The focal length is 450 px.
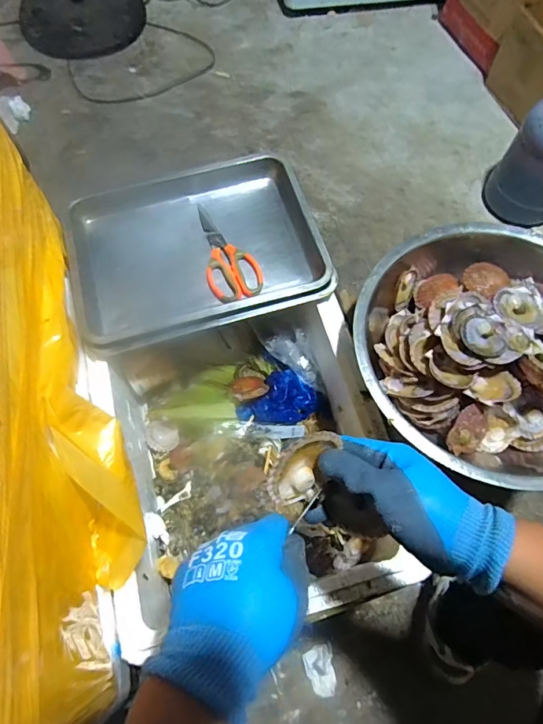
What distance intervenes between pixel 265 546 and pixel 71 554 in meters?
0.239

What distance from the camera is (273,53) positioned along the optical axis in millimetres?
1441

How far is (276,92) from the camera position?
1366 millimetres

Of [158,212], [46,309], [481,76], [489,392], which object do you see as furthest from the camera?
[481,76]

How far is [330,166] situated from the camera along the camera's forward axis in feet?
3.967

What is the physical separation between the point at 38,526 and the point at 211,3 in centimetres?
179.9

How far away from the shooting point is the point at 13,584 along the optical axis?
0.322 metres

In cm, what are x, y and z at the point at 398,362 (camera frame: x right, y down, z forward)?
(17.9, 0.1, 63.8)

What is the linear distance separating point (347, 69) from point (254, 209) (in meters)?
0.937

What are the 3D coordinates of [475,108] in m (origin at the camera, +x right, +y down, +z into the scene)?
(0.573, -0.713, 1.304)

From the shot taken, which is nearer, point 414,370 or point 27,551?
point 27,551

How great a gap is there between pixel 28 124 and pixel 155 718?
1471 millimetres

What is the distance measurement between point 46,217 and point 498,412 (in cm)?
67.7

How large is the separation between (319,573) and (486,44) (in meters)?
1.516

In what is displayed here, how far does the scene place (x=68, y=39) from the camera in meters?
1.373

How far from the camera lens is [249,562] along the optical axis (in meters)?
0.314

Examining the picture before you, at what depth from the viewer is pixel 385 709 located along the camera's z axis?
711 mm

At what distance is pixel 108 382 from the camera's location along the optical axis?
65.8 cm

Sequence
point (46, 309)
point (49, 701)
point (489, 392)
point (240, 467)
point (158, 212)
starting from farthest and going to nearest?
point (158, 212)
point (240, 467)
point (489, 392)
point (46, 309)
point (49, 701)

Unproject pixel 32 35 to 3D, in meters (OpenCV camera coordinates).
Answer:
(-0.725, -0.988, 1.386)

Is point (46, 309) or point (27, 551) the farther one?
point (46, 309)

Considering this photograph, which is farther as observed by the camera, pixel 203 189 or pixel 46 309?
pixel 203 189

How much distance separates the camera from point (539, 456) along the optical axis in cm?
61.7
